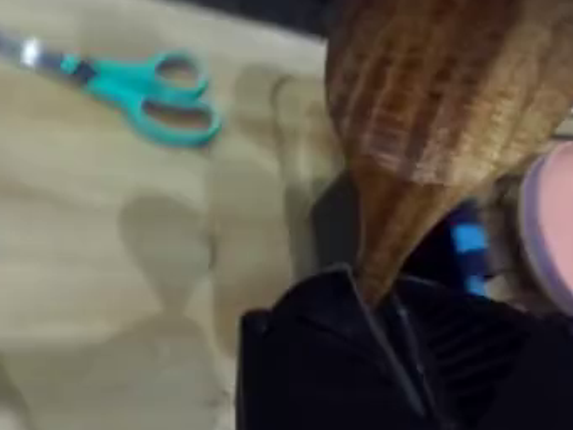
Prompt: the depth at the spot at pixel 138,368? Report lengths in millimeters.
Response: 399mm

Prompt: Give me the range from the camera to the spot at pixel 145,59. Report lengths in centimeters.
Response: 48.0cm

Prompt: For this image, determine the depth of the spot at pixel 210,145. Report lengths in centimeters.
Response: 48.7cm

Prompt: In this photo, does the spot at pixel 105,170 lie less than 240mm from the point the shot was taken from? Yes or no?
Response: no

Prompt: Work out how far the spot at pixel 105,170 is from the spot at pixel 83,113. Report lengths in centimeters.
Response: 4.5cm

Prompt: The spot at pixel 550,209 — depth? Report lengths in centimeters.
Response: 61.9cm

